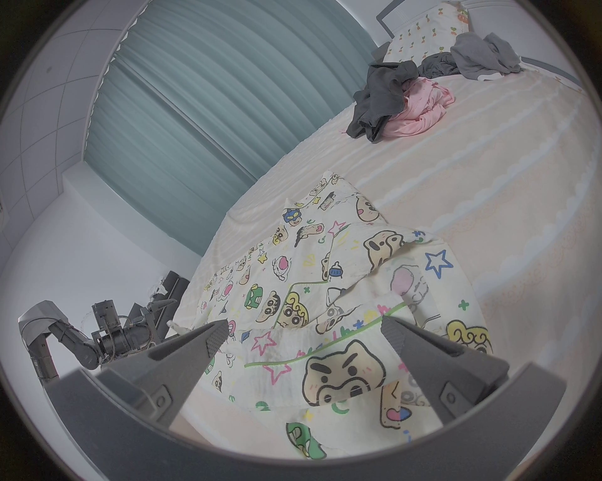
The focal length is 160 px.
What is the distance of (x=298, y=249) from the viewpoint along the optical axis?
0.853 feet

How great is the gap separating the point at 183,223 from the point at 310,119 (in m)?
1.980

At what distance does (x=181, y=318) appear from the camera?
0.575 meters

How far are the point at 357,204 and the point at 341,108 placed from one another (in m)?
1.465

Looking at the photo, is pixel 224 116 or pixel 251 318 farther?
pixel 224 116

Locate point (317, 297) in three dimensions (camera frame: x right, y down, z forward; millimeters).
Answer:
(20, 66, 183)

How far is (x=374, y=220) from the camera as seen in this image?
0.605 feet

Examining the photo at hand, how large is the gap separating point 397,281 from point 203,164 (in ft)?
6.173

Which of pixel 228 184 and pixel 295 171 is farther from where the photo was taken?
pixel 228 184

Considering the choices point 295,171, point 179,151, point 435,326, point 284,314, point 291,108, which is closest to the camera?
point 435,326

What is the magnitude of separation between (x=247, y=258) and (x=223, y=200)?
1.605m

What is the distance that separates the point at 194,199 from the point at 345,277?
207.6cm

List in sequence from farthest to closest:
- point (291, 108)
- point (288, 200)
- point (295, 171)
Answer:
point (291, 108)
point (295, 171)
point (288, 200)

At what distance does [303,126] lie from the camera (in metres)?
1.249

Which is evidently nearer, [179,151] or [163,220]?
[179,151]

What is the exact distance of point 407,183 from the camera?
0.193 metres

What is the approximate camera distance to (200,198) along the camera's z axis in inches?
66.24

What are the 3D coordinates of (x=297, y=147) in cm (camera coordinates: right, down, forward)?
(-2.1, -65.8, 104.1)

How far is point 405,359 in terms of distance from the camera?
0.062 m

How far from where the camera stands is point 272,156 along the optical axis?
4.692ft

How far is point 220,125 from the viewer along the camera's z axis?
3.926ft

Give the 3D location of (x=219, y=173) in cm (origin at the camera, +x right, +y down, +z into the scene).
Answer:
(-85.1, -70.8, 150.9)

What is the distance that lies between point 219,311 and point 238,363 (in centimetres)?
17.5
